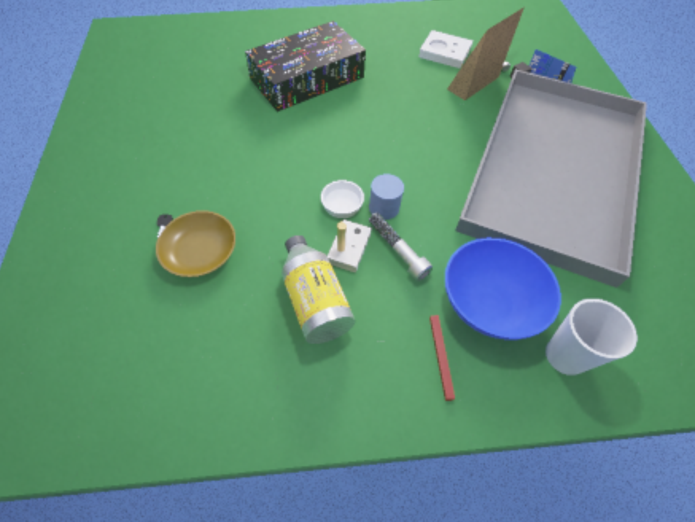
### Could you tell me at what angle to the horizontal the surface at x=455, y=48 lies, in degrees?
Approx. 0 degrees

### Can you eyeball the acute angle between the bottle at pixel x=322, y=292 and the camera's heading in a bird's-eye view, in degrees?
Approx. 25 degrees

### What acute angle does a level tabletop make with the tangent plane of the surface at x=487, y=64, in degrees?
Approx. 90 degrees

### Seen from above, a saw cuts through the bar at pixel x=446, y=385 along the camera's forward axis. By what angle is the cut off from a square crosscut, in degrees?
Approx. 86 degrees

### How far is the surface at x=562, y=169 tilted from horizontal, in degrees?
Approx. 0 degrees

